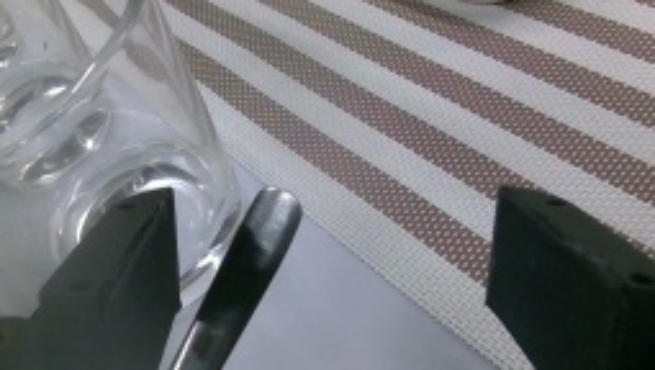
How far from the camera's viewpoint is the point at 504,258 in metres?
0.098

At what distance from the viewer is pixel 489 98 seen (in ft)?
0.595

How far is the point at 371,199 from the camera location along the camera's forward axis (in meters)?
0.169

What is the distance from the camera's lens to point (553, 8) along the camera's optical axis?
198 millimetres

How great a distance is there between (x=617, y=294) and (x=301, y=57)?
6.27 inches

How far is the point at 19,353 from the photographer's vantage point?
0.193ft

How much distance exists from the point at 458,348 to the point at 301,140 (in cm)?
8.4

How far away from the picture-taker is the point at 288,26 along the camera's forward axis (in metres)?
0.222

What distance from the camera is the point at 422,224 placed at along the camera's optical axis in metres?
0.160

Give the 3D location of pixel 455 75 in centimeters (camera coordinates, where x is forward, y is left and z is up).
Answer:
(19.0, -4.2, 3.6)

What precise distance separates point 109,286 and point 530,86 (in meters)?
0.151

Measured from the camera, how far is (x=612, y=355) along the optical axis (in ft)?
0.237

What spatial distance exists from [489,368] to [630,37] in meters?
0.118

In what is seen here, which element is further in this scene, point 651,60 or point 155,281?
point 651,60

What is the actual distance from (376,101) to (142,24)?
10.0 cm

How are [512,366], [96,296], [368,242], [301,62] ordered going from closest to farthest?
[96,296] → [512,366] → [368,242] → [301,62]

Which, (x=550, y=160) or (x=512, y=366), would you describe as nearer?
(x=512, y=366)

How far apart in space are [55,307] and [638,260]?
75mm

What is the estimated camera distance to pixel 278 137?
190 millimetres

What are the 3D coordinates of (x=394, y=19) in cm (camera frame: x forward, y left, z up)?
(21.2, -2.5, 6.2)

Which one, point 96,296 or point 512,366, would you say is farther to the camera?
point 512,366

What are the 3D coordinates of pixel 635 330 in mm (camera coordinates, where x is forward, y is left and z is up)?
(71, -38, -18)

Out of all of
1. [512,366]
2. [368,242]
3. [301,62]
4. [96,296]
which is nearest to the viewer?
[96,296]
